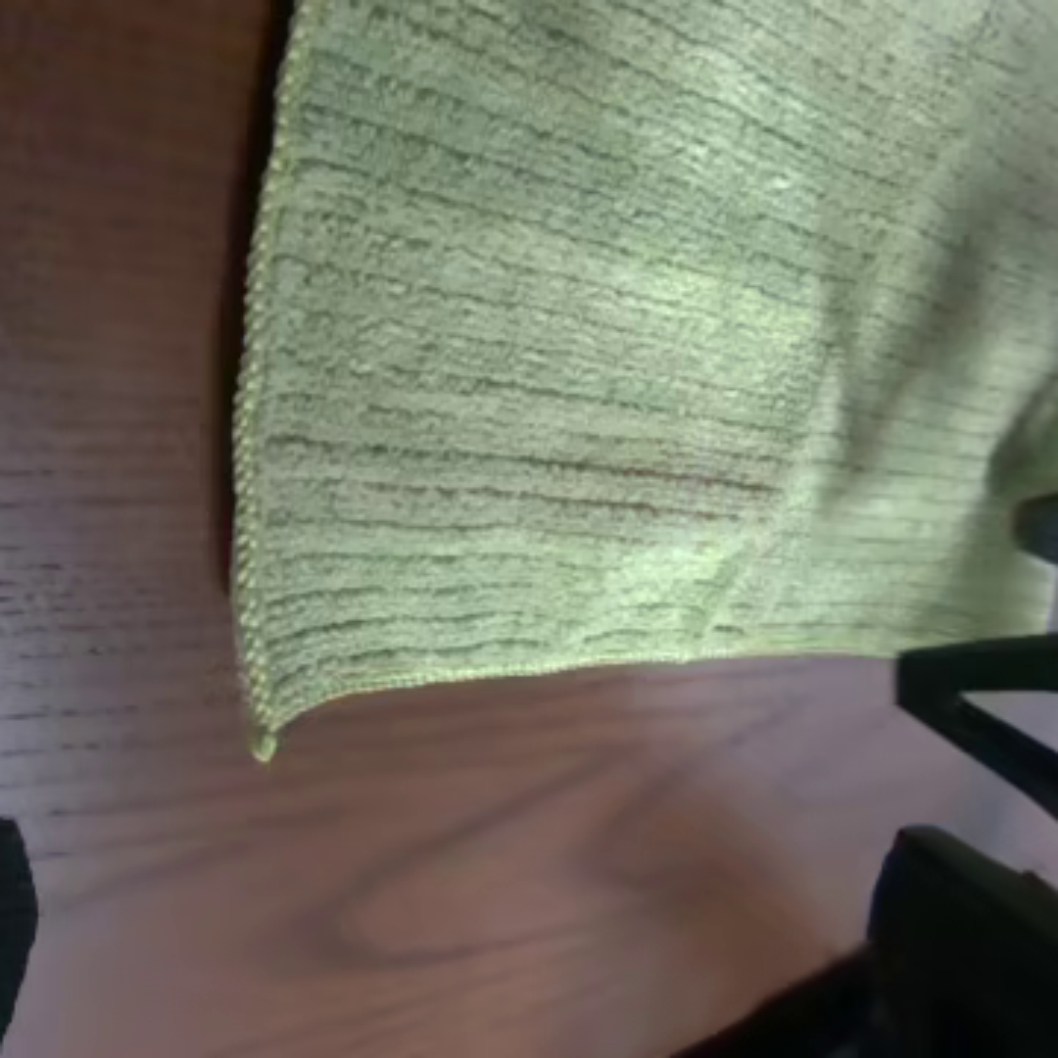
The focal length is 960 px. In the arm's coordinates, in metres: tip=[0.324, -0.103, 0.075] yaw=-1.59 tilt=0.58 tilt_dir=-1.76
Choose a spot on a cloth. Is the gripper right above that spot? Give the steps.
Cloth: at (718, 263)
Where the gripper would land: (152, 499)
Gap right in the image ≈ 0.123 m
Gap up in the image ≈ 0.022 m
Image right, in the arm's axes = (cos(yaw), sin(yaw)) = (cos(-1.59), sin(-1.59)) = (-0.019, -1.000)
Image up, in the arm's axes = (-sin(yaw), cos(yaw)) = (1.000, -0.019)
Move = gap right × image right + gap up × image up = 0.123 × (-0.019, -1.000) + 0.022 × (1.000, -0.019) = (0.020, -0.123) m
New position = tip + move = (0.324, -0.103) + (0.020, -0.123) = (0.344, -0.226) m
Length of the move = √(0.020² + (-0.123)²) = 0.125 m
Lined up (within 0.02 m)? 0.125 ≥ 0.02, so no
